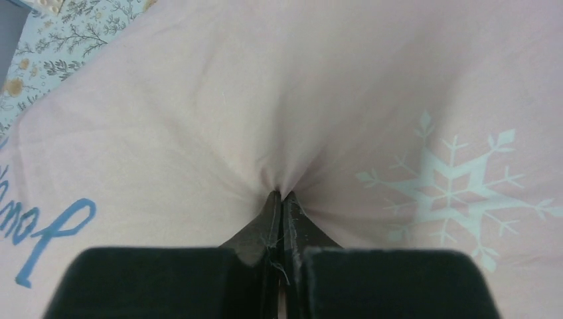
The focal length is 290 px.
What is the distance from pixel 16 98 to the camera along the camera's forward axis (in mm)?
425

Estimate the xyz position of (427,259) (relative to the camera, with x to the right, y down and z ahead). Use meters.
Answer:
(0.016, 0.011, 0.033)

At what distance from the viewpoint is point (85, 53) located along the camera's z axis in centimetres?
40.2

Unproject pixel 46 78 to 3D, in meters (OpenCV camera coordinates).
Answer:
(-0.347, -0.124, 0.415)

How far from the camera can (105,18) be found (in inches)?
15.80

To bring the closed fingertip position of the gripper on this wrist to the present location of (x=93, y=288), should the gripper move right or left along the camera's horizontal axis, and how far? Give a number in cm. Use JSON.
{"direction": "left", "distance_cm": 2.0}

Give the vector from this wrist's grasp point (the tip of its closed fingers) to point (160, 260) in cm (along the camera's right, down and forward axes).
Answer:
(-1.3, -0.7, -11.7)

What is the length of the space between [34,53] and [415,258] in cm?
58.5

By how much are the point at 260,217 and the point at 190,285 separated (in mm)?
75

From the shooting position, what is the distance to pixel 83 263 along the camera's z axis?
0.032 meters

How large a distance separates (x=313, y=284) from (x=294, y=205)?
8.8 cm

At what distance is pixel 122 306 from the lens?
0.097ft

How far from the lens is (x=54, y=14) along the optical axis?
428mm

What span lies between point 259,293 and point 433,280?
3.0 cm

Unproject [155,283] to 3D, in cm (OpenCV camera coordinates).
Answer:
(-1.4, 1.3, 3.1)

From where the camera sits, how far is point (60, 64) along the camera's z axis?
16.22 inches

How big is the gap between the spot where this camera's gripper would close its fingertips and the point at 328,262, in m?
0.117

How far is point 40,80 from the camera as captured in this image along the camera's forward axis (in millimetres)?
418

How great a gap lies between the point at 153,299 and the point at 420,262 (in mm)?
29

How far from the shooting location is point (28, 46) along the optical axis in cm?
43.4
